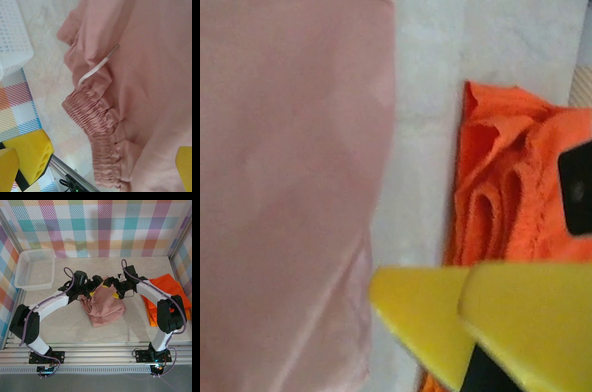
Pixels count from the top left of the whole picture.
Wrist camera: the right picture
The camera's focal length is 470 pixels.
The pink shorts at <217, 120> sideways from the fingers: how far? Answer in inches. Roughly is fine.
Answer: Best guess: 3 in left.
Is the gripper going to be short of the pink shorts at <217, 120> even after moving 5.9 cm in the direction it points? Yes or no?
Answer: yes
